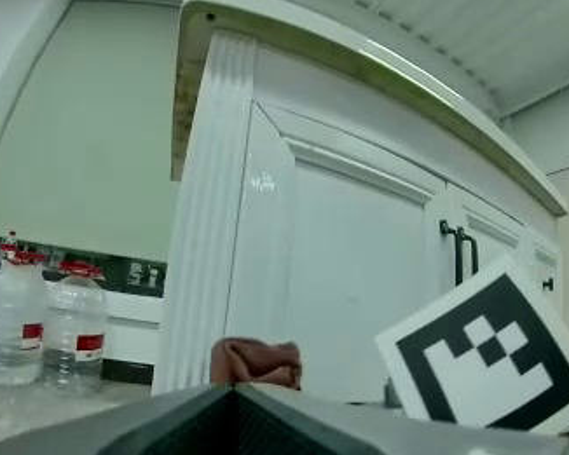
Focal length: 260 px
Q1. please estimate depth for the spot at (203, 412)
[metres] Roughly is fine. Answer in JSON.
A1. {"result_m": 0.08}

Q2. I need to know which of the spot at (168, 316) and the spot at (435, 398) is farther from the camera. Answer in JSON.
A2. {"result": "spot at (168, 316)"}

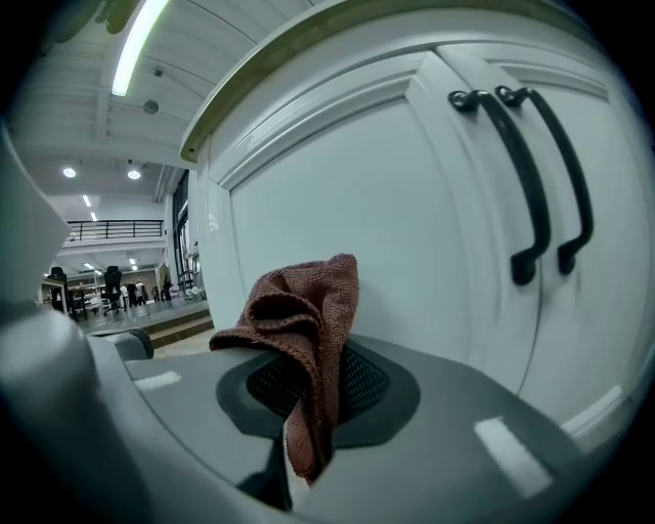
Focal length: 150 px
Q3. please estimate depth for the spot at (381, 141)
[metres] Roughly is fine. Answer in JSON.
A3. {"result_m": 0.09}

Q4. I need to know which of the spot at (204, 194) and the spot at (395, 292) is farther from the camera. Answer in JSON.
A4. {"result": "spot at (204, 194)"}

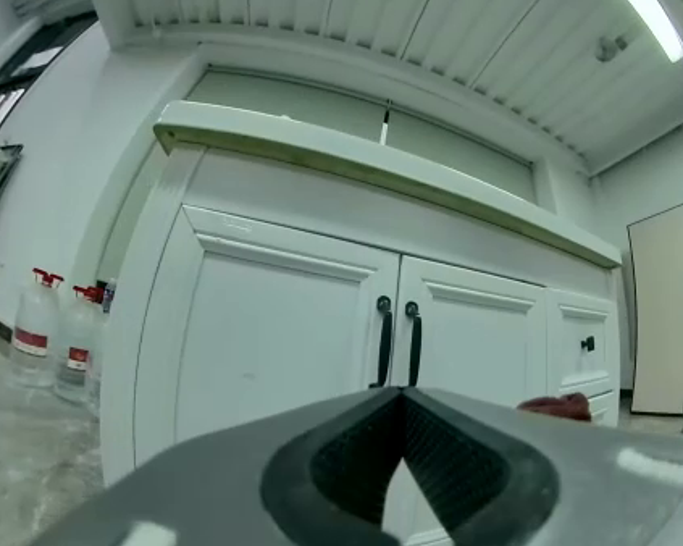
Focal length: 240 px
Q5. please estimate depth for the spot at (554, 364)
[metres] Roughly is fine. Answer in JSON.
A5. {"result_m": 0.31}

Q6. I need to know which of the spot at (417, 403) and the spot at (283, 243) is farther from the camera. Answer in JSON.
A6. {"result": "spot at (283, 243)"}

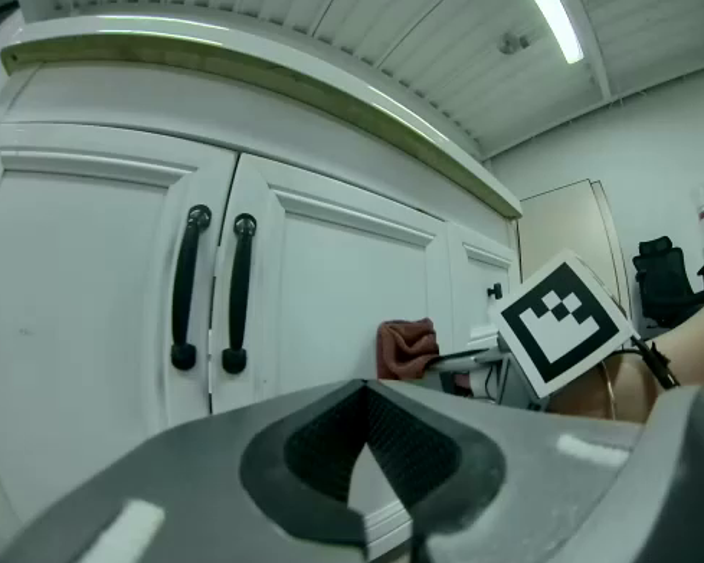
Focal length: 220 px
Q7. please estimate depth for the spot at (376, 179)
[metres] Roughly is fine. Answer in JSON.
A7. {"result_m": 0.25}

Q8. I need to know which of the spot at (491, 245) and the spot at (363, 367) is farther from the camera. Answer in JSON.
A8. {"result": "spot at (491, 245)"}

